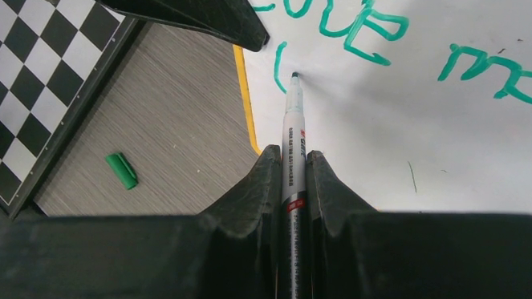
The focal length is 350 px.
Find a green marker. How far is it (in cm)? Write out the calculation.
Pixel: (115, 159)
Opposite edges: (111, 154), (134, 186)
Size in the image = √((134 − 111)² + (186 − 154)²) = 39 px
Physical size ≈ 4.0 cm
Distance = focal length × physical size / size in the image = 350 × 4.0 / 39 = 35.9 cm
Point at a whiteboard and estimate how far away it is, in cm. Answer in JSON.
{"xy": [470, 67], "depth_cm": 13.4}
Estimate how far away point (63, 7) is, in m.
0.340
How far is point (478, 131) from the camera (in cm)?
15.9
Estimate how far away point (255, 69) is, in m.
0.199
